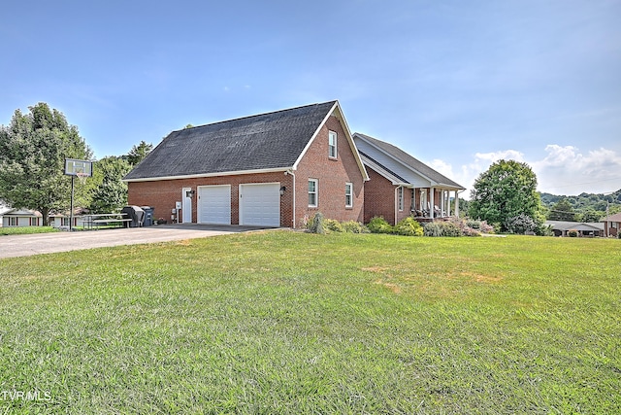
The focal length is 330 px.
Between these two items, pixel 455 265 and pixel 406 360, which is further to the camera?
pixel 455 265

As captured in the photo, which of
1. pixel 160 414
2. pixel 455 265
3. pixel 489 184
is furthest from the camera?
pixel 489 184

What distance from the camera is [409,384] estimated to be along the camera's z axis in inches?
101

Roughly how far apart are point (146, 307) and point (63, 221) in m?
17.6

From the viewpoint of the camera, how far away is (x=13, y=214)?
4153 centimetres

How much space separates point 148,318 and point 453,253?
8.68 m

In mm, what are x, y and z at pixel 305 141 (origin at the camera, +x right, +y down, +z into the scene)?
(-274, -3385, 16781)

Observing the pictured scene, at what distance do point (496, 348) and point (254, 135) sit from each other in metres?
17.9

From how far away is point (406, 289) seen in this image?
5402 mm

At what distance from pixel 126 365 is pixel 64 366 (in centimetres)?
52

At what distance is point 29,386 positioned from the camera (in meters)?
2.52

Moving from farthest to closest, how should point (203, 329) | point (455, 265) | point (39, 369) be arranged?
point (455, 265) > point (203, 329) > point (39, 369)

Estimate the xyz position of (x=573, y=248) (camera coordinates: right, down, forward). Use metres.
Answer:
(9.68, 1.50, 12.02)

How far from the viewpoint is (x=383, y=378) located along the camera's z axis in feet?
8.64

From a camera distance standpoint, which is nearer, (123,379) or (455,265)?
(123,379)

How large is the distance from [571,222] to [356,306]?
82038 millimetres

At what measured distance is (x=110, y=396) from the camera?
240cm

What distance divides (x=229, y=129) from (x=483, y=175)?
31.3 metres

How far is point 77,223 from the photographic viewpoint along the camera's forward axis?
735 inches

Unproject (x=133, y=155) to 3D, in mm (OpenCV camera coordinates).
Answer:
(-23278, -6760, 43000)

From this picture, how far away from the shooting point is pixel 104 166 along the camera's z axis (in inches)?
1382

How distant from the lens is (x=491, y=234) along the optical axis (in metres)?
22.6

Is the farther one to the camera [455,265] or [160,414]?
[455,265]
